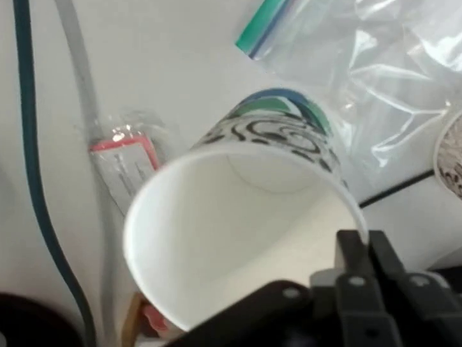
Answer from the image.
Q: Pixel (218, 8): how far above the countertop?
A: 0.0 centimeters
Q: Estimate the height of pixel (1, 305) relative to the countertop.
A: 1.7 centimeters
